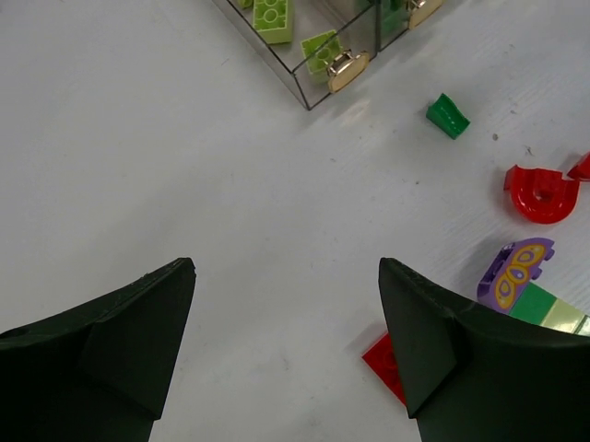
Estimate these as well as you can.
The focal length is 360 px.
1. Where along the depth axis is the point located at (x=386, y=360), counting from the camera (centimetres)? Round it.
Its depth is about 26 centimetres.
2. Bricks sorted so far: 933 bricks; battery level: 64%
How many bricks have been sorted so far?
So far, 933 bricks have been sorted.
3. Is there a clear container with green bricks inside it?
Yes, there is.
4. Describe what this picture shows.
Two dark gripper fingers reach over a pale surface with red, green and purple toy bricks scattered on the right and a clear container holding green bricks at the top.
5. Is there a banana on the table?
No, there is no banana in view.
